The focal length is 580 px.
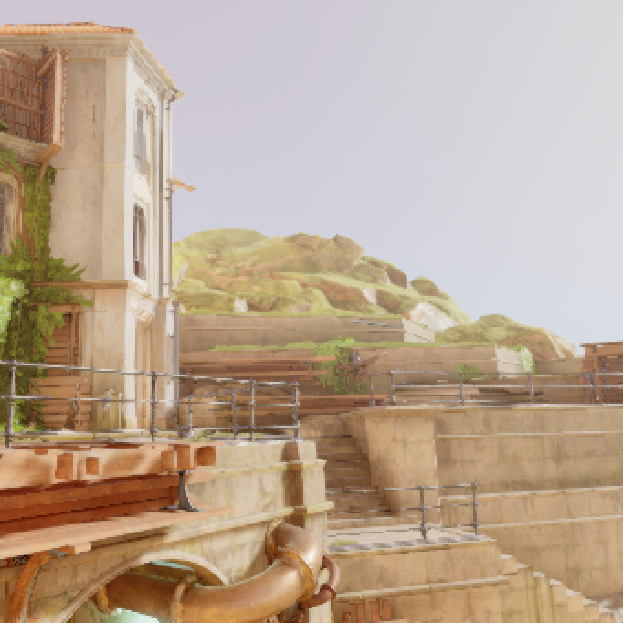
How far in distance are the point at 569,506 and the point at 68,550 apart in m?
14.1

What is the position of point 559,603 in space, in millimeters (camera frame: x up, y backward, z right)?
(-5581, -11910, 4618)

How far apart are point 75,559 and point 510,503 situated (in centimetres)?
1199

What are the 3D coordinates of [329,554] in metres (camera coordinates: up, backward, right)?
(-4.17, -10.14, 0.25)

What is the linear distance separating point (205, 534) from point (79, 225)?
518 inches

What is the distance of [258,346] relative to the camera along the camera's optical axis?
22.7 metres

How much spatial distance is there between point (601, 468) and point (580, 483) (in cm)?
85

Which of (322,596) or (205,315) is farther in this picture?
(205,315)

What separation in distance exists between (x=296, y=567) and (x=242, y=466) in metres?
1.54

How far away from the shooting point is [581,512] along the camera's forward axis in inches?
625

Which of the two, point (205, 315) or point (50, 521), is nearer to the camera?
point (50, 521)

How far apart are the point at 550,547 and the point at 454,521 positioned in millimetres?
2784

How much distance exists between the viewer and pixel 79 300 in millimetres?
17041

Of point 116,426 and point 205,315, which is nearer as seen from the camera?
point 116,426

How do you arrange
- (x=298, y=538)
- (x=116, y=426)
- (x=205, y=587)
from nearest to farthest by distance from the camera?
(x=205, y=587), (x=298, y=538), (x=116, y=426)

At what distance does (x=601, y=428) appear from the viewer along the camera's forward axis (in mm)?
16937

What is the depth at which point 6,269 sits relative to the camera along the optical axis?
54.1ft

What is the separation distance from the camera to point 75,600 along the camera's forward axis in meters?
5.75

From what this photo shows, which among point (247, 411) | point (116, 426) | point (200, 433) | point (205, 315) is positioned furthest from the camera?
point (205, 315)

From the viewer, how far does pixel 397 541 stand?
35.6ft

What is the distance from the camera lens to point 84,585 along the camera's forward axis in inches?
232

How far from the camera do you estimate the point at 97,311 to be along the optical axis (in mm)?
16985

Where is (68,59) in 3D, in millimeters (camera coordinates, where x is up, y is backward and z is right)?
(8431, -18621, -8176)
